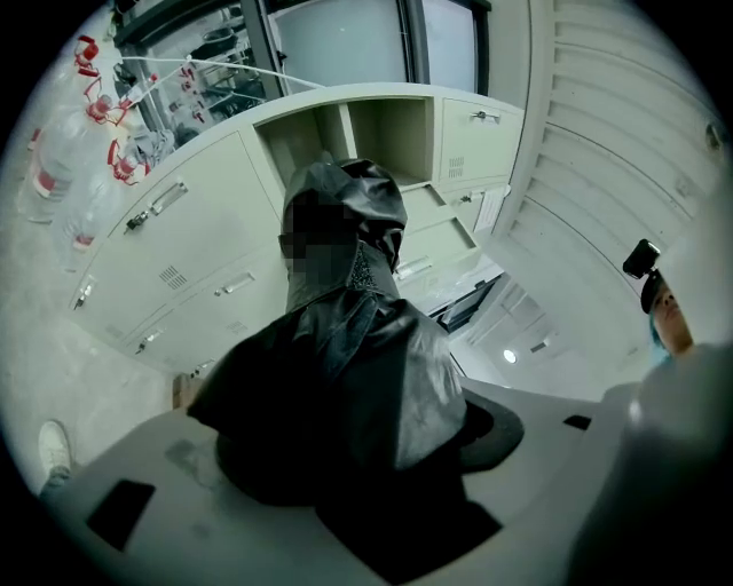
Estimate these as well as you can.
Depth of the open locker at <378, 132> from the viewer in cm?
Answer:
55.4
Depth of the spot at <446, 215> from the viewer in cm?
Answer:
42.4
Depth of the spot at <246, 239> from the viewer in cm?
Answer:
35.7
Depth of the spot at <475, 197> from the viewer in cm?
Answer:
56.8
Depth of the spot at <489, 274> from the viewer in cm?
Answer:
260.9
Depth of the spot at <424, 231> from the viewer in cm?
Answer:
42.1
